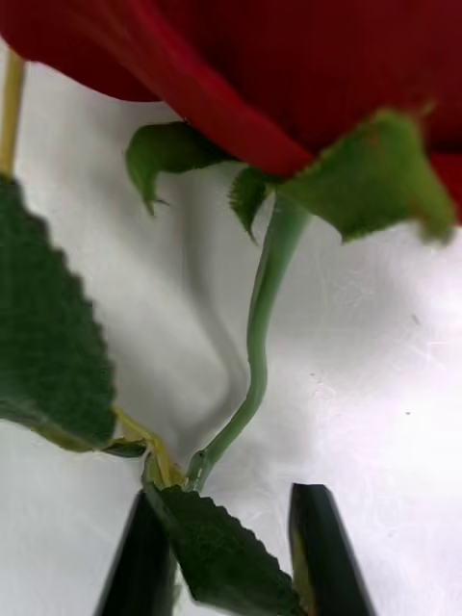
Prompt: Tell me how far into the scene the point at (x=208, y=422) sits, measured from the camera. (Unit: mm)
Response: The point at (x=208, y=422) has a depth from the camera of 106 millimetres.

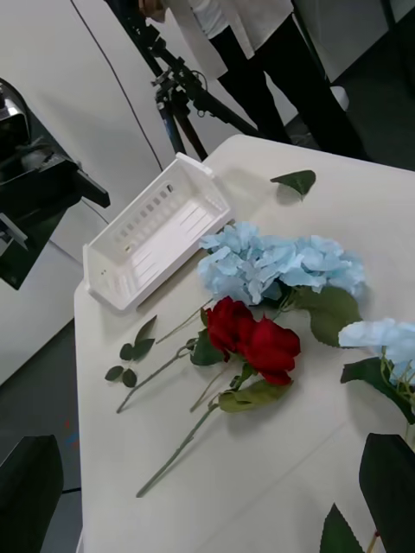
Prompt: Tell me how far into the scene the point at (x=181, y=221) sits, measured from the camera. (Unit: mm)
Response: The point at (x=181, y=221) has a depth from the camera of 891 millimetres.

